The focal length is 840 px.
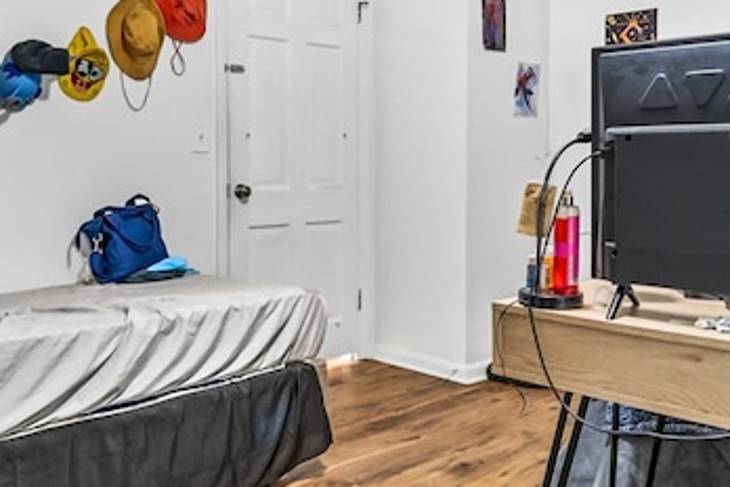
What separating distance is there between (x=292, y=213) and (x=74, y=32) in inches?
53.6

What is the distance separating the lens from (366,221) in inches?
176

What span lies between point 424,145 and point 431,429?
1479 millimetres

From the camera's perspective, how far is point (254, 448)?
2.71 metres

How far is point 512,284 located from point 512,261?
12 cm

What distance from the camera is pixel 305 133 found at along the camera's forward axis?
13.6 ft

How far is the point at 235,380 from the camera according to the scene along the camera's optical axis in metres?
2.71

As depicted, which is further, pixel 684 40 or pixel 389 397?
pixel 389 397

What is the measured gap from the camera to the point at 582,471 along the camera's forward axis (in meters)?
2.12

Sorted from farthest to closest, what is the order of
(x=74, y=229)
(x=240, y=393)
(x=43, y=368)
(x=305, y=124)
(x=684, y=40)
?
1. (x=305, y=124)
2. (x=74, y=229)
3. (x=240, y=393)
4. (x=43, y=368)
5. (x=684, y=40)

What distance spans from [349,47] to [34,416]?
2.66m

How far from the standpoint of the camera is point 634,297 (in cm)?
158

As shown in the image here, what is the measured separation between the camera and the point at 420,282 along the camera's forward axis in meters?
4.34

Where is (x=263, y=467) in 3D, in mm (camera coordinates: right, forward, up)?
(-331, 2732, -719)

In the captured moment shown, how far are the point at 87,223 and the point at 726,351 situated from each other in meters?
2.60

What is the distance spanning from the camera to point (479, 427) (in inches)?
137

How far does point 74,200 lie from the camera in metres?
3.30

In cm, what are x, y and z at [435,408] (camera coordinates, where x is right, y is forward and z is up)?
(31, 373, -72)

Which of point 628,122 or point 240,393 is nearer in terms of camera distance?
point 628,122

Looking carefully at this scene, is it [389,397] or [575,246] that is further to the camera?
[389,397]

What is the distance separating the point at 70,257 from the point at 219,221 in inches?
28.8

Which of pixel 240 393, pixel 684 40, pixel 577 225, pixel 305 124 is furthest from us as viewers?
pixel 305 124

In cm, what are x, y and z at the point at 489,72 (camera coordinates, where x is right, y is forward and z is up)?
(62, 417, 86)
